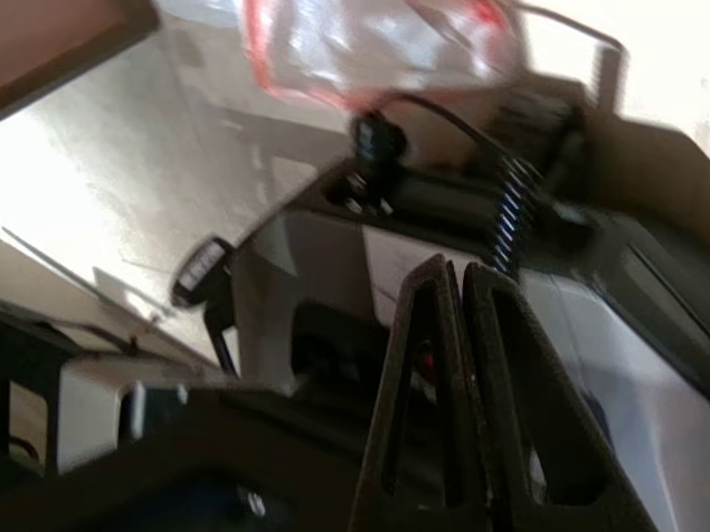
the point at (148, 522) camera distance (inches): 14
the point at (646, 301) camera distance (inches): 17
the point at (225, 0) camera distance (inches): 25
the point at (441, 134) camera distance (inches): 28
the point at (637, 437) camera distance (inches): 18
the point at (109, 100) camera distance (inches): 41
